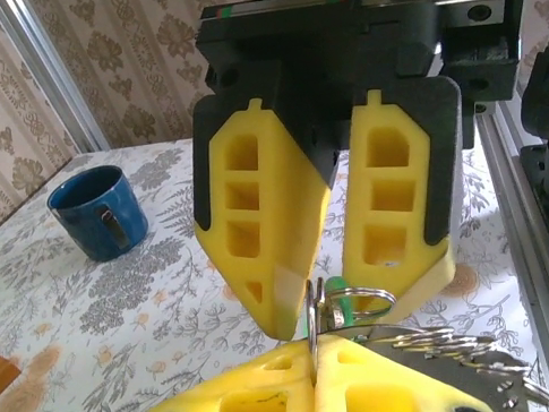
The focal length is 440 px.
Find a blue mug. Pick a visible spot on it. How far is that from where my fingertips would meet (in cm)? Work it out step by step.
Where the fingertips would meet: pixel (315, 361), depth ≈ 9.4 cm
Blue mug: pixel (95, 205), depth ≈ 47.9 cm
Forward = object depth - fingertip depth = 47.9 - 9.4 = 38.5 cm
Right of the fingertips ≈ -23.3 cm
Down from the fingertips ≈ -2.8 cm
Total distance = √(forward² + right² + down²) = √(38.5² + (-23.3)² + (-2.8)²) = 45.1 cm
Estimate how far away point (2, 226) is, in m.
0.667
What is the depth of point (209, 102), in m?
0.129
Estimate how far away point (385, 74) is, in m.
0.111
